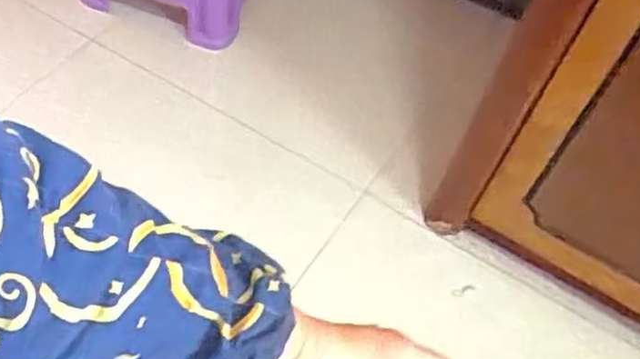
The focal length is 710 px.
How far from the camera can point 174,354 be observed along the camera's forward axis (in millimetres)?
370

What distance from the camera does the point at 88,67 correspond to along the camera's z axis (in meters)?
1.283

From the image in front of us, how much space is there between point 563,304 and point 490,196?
18.3 cm

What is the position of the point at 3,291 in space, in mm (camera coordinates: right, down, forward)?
(-132, 48, 280)

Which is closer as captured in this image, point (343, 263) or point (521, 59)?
point (521, 59)

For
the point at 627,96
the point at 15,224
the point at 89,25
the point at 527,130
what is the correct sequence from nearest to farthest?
the point at 15,224
the point at 627,96
the point at 527,130
the point at 89,25

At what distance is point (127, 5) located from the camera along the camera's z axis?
129.8 centimetres

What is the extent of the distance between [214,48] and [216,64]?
32 mm

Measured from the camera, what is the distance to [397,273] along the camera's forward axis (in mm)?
1177

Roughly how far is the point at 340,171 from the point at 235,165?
0.185 meters

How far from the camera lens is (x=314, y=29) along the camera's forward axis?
52.84 inches

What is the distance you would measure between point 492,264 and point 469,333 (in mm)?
108

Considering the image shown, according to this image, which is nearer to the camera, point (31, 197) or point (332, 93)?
point (31, 197)

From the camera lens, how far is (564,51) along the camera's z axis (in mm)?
895

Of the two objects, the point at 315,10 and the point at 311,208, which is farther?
the point at 315,10

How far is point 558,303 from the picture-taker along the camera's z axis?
1114mm

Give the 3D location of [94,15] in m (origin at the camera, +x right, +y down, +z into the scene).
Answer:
(-0.437, -0.320, 1.313)

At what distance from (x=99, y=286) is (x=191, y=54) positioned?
3.468 ft

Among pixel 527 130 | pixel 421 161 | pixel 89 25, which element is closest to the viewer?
pixel 527 130

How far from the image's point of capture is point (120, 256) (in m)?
0.326

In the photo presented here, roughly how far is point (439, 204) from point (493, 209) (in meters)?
0.080

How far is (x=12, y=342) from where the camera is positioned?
0.299 metres

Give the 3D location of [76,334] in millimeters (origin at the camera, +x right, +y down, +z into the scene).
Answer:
(-113, 73, 319)
